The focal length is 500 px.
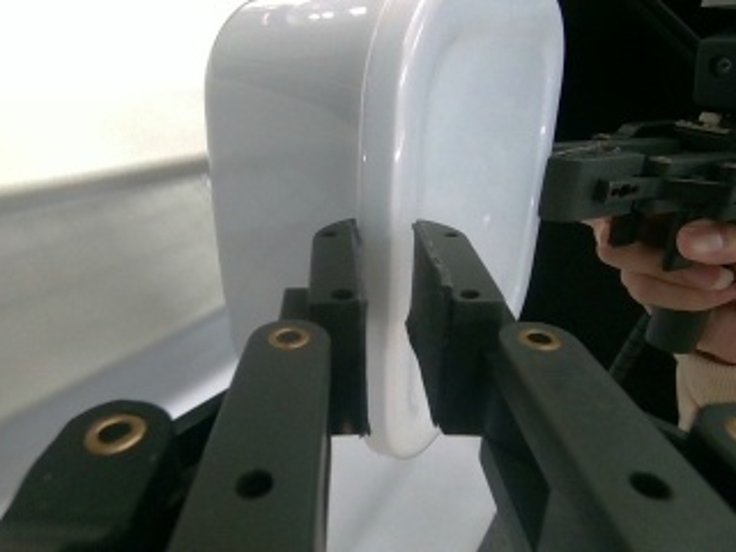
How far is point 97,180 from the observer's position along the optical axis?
1.387 feet

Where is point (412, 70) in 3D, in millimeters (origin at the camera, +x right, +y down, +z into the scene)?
(10, -48, 116)

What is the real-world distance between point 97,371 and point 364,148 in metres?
0.29

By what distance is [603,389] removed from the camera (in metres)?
0.07

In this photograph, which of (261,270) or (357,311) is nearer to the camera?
(357,311)

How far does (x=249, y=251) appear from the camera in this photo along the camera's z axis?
17.1 centimetres

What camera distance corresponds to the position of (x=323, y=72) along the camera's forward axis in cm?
13.0

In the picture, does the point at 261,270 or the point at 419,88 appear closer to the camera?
the point at 419,88

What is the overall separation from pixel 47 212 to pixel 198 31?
317mm

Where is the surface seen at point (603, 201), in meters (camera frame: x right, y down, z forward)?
(0.091, -0.029, 0.196)

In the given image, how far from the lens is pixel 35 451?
29.0 centimetres

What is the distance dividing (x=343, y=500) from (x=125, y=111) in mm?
411

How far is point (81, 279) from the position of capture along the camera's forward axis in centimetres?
35.9

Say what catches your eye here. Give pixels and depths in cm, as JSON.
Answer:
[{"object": "white container", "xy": [463, 150], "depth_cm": 17.4}]

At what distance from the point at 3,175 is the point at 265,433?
16.70 inches

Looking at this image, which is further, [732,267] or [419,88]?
[732,267]

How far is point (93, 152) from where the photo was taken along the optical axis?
43.7cm

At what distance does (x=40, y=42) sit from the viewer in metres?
0.45
